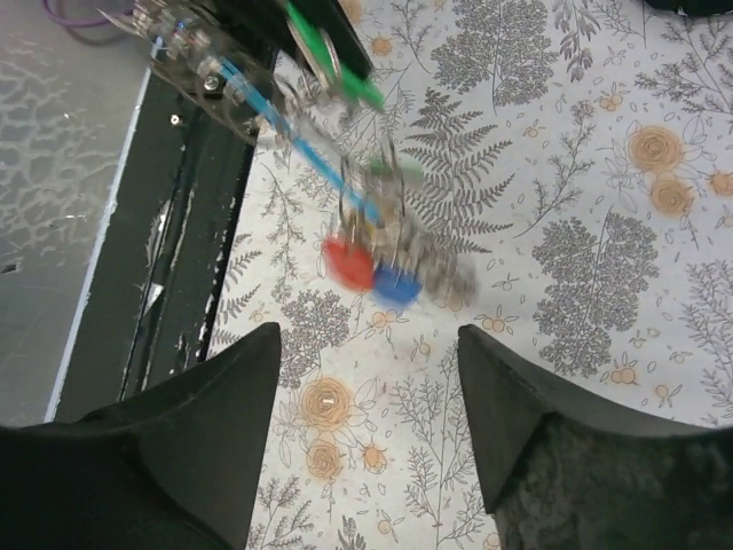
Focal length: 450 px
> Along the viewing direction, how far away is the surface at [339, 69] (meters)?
0.12
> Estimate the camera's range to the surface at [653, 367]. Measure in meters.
0.32
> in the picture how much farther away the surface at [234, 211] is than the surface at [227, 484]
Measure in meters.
0.31
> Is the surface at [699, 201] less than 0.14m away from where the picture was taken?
No.
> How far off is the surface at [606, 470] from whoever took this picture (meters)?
0.06
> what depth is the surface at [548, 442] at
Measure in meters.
0.07
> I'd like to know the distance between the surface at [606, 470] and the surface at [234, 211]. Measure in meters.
0.39
